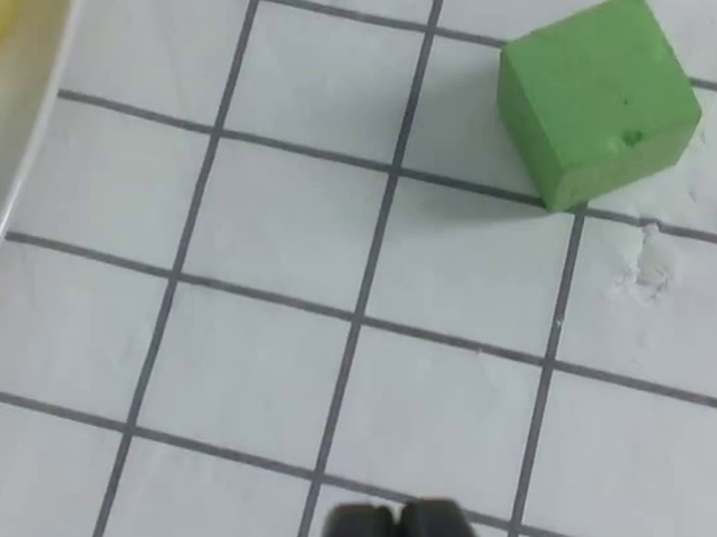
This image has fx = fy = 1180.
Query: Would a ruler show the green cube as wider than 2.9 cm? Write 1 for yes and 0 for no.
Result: 1
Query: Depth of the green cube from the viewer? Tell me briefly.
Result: It's 26.6 cm away.
